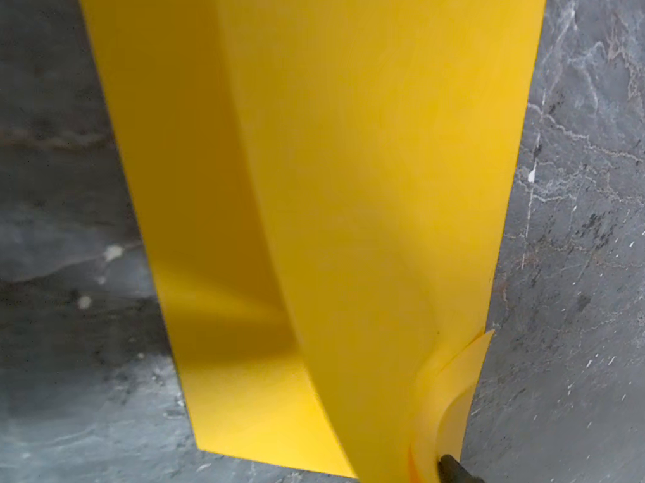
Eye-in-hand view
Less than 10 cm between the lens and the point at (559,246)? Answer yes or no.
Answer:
No
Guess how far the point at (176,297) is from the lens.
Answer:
The depth is 9.2 cm.
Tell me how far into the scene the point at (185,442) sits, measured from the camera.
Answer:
It's about 10.8 cm away.
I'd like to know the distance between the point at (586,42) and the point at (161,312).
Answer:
roughly 13.2 cm
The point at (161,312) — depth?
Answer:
9.3 cm from the camera.
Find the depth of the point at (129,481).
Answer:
Maybe 10.5 cm.
